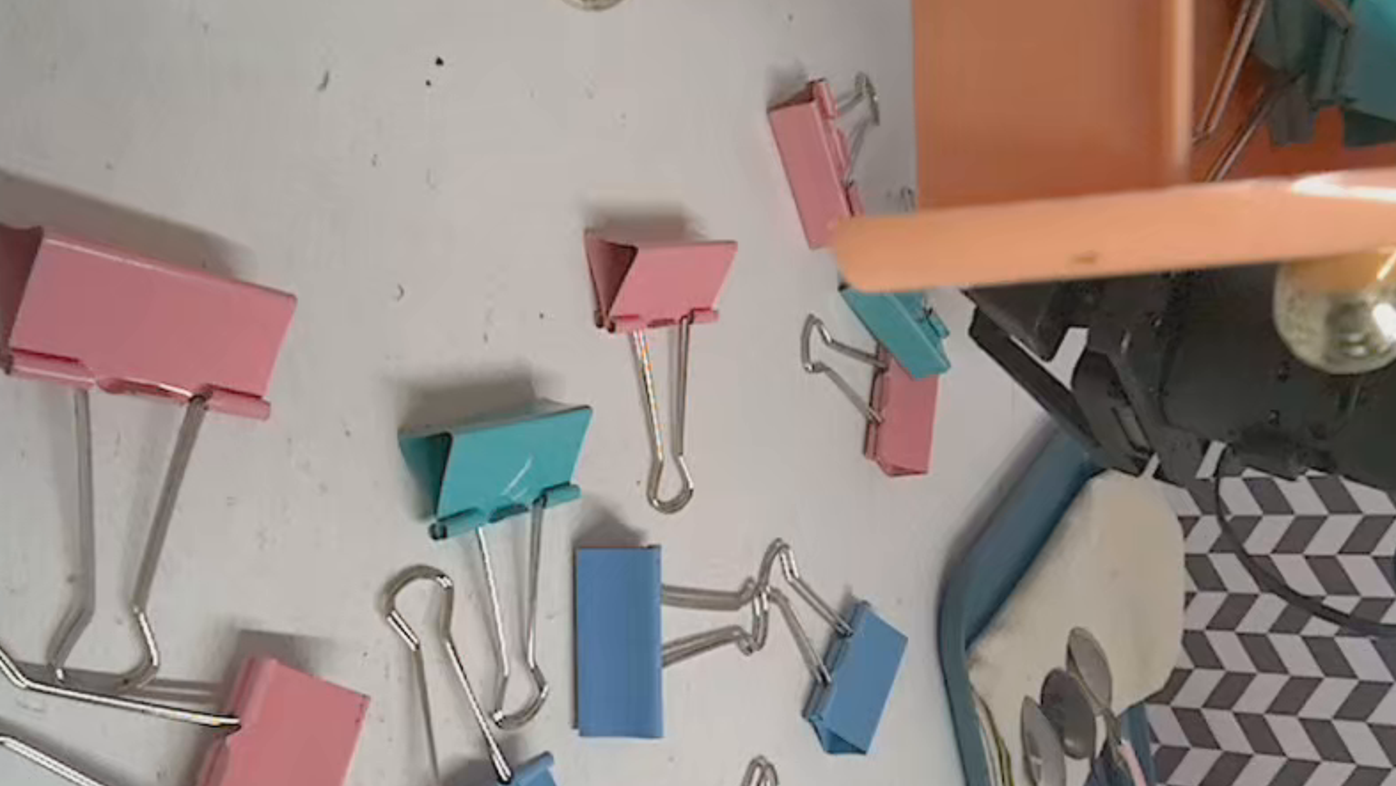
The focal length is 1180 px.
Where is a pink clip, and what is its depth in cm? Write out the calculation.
Location: (125, 323)
Opposite edges: (121, 393), (147, 257)
Apparent size = sqrt((147 - 121)^2 + (393 - 257)^2) = 138 px
Real size ≈ 2.5 cm
Distance = focal length * real size / apparent size = 1180 * 2.5 / 138 = 21.4 cm
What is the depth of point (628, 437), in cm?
37.6
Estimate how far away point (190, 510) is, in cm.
25.4
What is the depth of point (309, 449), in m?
0.28
